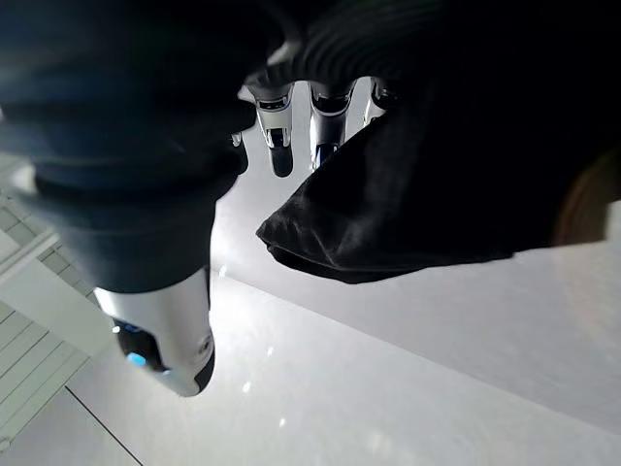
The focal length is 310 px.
Operator: Given the spot at [206, 236] and the spot at [505, 266], return the one closer to the camera.
Robot: the spot at [206, 236]
Operator: How far back from the lens is the spot at [103, 263]?
Robot: 6 cm
Operator: how about the spot at [206, 242], is it farther than 5 cm from the camera
Robot: yes
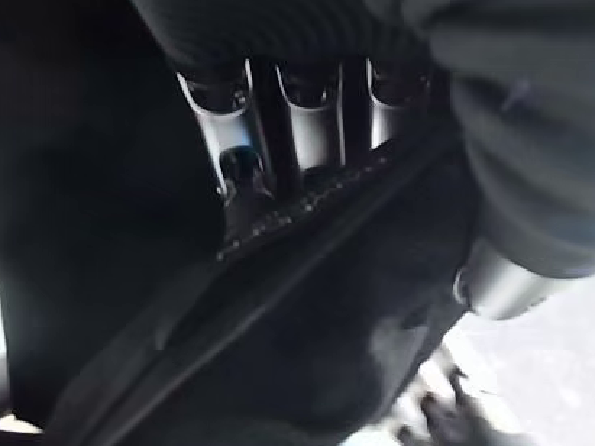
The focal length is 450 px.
Operator: Given the spot at [336, 65] and the spot at [543, 341], return the one closer to the camera.
Robot: the spot at [336, 65]
Operator: How far back from the lens is the spot at [322, 161]?
Robot: 11 cm
Operator: how about the spot at [291, 7], is it farther than 4 cm from the camera
Robot: yes
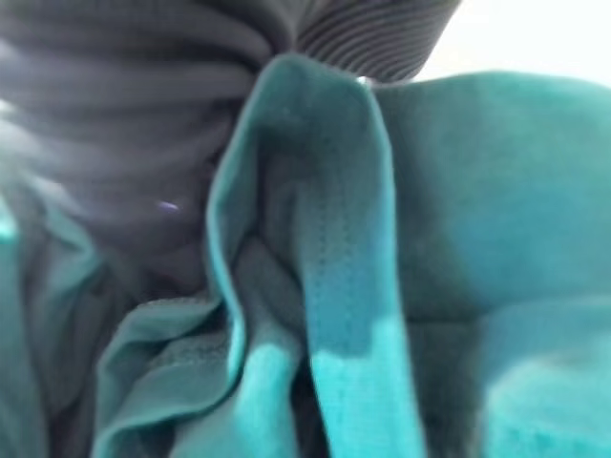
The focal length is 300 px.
Operator: How far back from the lens is the spot at [186, 74]?
Robot: 5 cm
Operator: how about the spot at [572, 385], is it farther than 3 cm from the camera
Robot: yes
